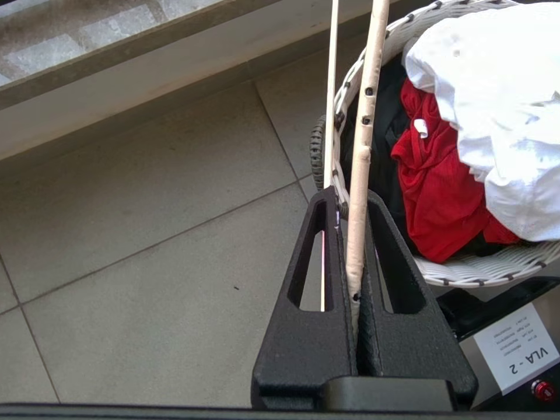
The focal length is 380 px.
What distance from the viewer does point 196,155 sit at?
0.787 meters

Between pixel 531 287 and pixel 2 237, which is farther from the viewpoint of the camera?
pixel 2 237

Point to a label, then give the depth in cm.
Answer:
(520,350), 50.8 cm

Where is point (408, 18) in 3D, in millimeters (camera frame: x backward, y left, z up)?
(-455, -157, 234)

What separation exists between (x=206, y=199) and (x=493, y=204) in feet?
1.779

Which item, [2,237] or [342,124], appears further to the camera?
[2,237]

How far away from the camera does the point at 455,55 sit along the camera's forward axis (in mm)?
389

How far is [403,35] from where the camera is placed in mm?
481

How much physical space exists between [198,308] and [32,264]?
328mm

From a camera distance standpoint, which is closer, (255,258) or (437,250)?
(437,250)

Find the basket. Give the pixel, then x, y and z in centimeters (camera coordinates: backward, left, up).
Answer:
(491, 269), at (-46.8, -27.2, -7.6)

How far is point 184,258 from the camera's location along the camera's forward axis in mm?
772

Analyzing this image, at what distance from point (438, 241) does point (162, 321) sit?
0.547 metres

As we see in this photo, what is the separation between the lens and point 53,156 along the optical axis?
0.774m

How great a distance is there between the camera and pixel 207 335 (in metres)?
0.758

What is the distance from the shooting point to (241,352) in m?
0.754

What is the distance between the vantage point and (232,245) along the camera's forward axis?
30.42 inches

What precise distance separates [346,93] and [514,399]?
47.9 cm

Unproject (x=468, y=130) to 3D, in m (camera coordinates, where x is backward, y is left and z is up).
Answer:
(-0.375, -0.192, 0.081)

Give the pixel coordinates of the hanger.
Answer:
(368, 116)
